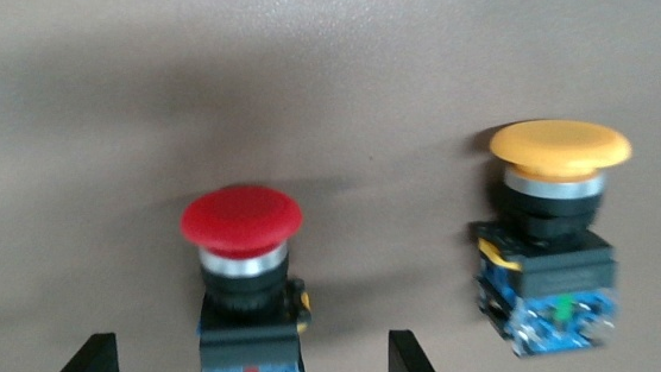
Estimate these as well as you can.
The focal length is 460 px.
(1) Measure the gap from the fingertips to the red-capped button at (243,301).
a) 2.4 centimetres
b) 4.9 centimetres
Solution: a)
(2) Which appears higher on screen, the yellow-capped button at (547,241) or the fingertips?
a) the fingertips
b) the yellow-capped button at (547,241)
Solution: b)
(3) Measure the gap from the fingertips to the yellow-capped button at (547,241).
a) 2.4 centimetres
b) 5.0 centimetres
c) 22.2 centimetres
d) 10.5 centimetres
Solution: d)
